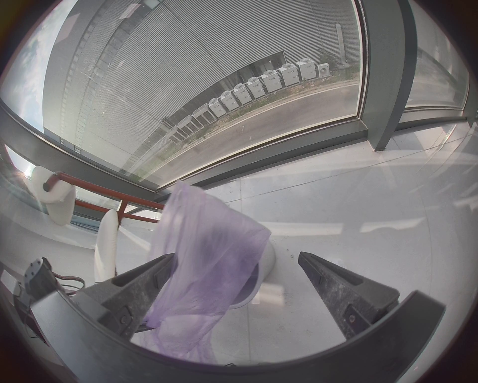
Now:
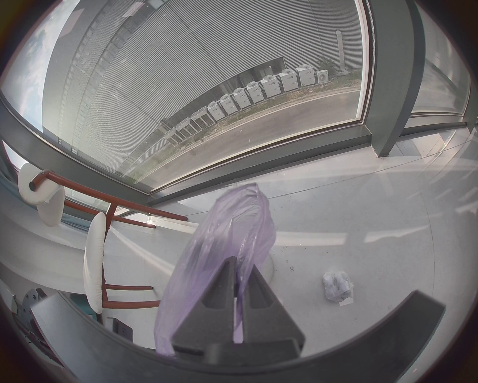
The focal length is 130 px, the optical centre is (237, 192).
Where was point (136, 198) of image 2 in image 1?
[143, 195]
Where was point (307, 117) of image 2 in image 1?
[305, 114]
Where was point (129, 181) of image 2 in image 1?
[134, 179]
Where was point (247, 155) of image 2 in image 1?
[249, 152]
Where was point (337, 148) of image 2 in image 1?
[335, 143]
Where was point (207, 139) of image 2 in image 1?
[209, 136]
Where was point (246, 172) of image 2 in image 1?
[248, 167]
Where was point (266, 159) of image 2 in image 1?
[267, 154]
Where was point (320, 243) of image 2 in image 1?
[318, 233]
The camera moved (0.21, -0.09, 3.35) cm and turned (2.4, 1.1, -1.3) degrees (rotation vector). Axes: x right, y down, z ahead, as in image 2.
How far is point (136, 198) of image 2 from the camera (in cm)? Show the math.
Same point in image 1: (143, 195)
Lens distortion: too large to triangulate
Depth by eye ≈ 80.6 cm
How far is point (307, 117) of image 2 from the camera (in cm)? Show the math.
Same point in image 1: (305, 114)
Lens distortion: too large to triangulate
Depth by eye ≈ 40.8 cm
